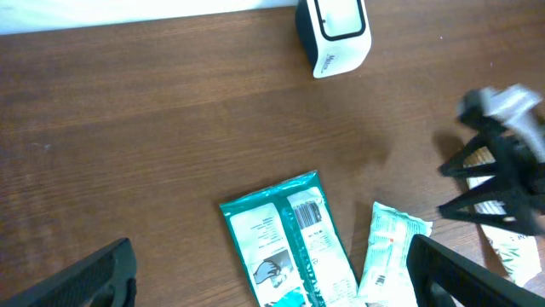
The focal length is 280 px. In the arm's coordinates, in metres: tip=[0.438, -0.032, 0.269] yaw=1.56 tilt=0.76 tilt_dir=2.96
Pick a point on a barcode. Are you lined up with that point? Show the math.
Barcode: at (307, 211)
Going straight down, the gripper lands at: (238, 240)
Offset right in the image ≈ 0.091 m
Offset up in the image ≈ 0.037 m
Image right, in the arm's axes = (cos(yaw), sin(yaw)) = (cos(1.56), sin(1.56)) = (0.011, 1.000)
Image up, in the arm's axes = (-sin(yaw), cos(yaw)) = (-1.000, 0.011)
Move = offset right * image right + offset up * image up = 0.091 * (0.011, 1.000) + 0.037 * (-1.000, 0.011) = (-0.036, 0.091) m
New position = tip + move = (0.438, -0.032) + (-0.036, 0.091) = (0.402, 0.059) m
Length of the move = sqrt((-0.036)^2 + 0.091^2) = 0.098 m
Lined up (within 0.02 m)? 0.098 >= 0.02, so no
